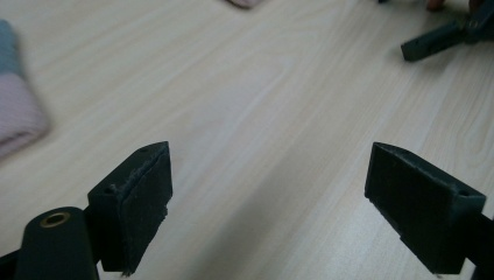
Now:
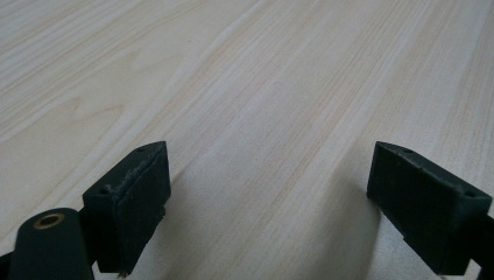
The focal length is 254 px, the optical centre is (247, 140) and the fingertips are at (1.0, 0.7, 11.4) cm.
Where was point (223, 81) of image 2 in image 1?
[252, 144]
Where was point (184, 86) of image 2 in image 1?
[225, 146]
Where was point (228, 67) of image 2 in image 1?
[257, 132]
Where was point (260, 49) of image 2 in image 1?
[279, 119]
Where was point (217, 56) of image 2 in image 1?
[248, 122]
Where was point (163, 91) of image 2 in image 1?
[210, 149]
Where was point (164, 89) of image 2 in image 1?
[211, 147]
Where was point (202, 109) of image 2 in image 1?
[238, 166]
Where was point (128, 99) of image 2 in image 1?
[186, 154]
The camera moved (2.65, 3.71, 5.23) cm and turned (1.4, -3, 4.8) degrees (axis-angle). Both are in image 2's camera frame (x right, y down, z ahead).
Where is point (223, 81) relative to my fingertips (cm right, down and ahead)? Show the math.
In image 1: (252, 144)
Lens distortion: small
Without the rotation = (252, 144) rotated by (-1.4, 3, -4.8) degrees = (266, 149)
Disparity in y = 149 − 81 = 68 px
Pixels from centre = 149 − 140 = 9 px
Depth = (focal length × move down − pixels from centre × move ahead) / disparity = (254 × 3.71 − 9 × 5.23) / 68 = (942.34 − 47.07) / 68 = 895.27 / 68 = 13.2 cm
Right of the camera = (x − centre x) × depth / focal length = (223 − 247) × 13.2 / 254 = -1.2 cm
Down from the camera = (y − centre y) × depth / focal length = (81 − 140) × 13.2 / 254 = -3.1 cm
Offset = (right, down, depth) − fingertips = (-1.2, -3.1, 13.2) − (1.0, 0.7, 11.4) = (-2.2, -3.8, 1.8) cm
Between the fingers? no
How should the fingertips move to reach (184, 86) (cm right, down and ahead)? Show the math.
In image 1: (225, 146)
Lens distortion: small
Without the rotation = (225, 146) rotated by (-1.4, 3, -4.8) degrees = (239, 153)
Disparity in y = 153 − 86 = 67 px
Pixels from centre = 153 − 140 = 13 px
Depth = (focal length × move down − pixels from centre × move ahead) / disparity = (254 × 3.71 − 13 × 5.23) / 67 = (942.34 − 67.99) / 67 = 874.35 / 67 = 13.1 cm
Right of the camera = (x − centre x) × depth / focal length = (184 − 247) × 13.1 / 254 = -3.2 cm
Down from the camera = (y − centre y) × depth / focal length = (86 − 140) × 13.1 / 254 = -2.8 cm
Offset = (right, down, depth) − fingertips = (-3.2, -2.8, 13.1) − (1.0, 0.7, 11.4) = (-4.2, -3.5, 1.7) cm
Between the fingers? no
